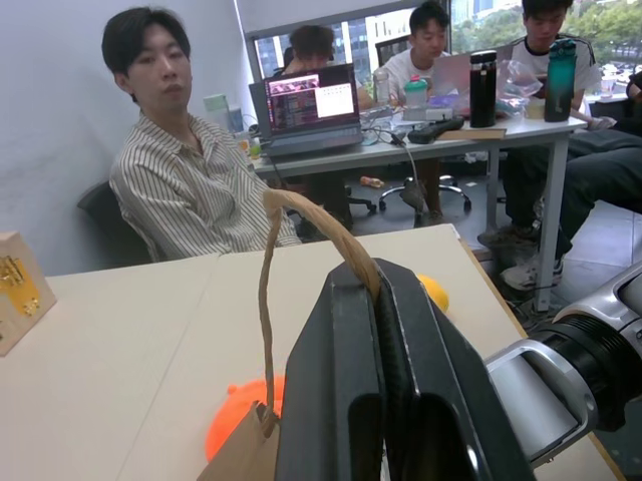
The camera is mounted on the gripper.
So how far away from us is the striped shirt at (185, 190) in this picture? It's about 946 mm away.
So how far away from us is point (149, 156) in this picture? It's about 913 mm away.
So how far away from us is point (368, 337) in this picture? It's about 67 mm away.
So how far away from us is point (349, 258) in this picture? It's about 82 mm away.
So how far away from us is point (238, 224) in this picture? It's about 1082 mm away.
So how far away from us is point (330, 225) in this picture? It's about 85 mm away.
